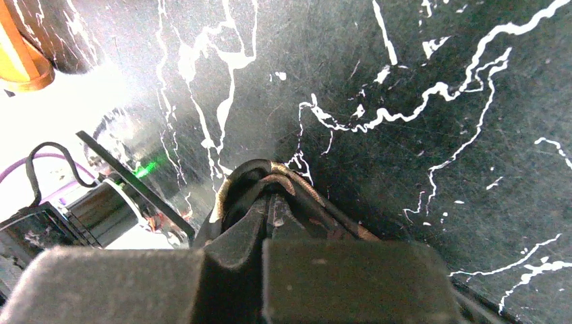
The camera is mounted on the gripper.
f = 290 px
<question>What's the distance from my viewpoint to pixel (306,124)? Reply in plain English.</question>
<answer>Roughly 11.4 centimeters.</answer>
<question>From where this photo was taken, how far away is pixel (405,133)? Reply in plain English.</question>
<answer>I'd estimate 9.1 centimeters.</answer>
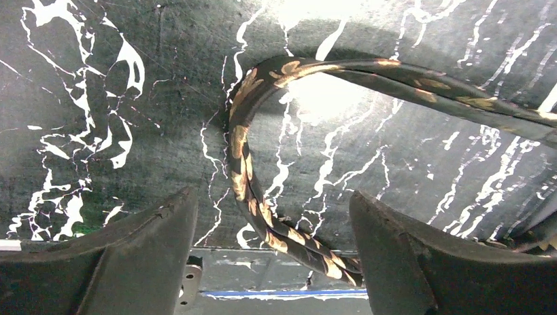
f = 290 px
<question>What's the distance from my viewpoint to pixel (92,106)? Reply in plain English.</question>
<answer>Roughly 15.8 centimeters.</answer>
<question>From where this photo was taken, how far away is pixel (357,17)? Reply in plain English.</question>
<answer>I'd estimate 16.1 centimeters.</answer>
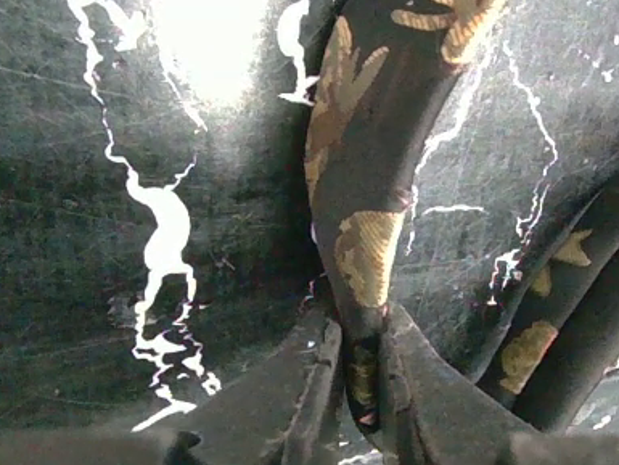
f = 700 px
<question>What's the distance from my viewpoint to pixel (176,95)? Reply in plain English.</question>
<answer>Roughly 12.1 centimeters.</answer>
<question>From where this photo was taken, how far away is pixel (470,201)? Reply in plain English.</question>
<answer>I'd estimate 16.0 centimeters.</answer>
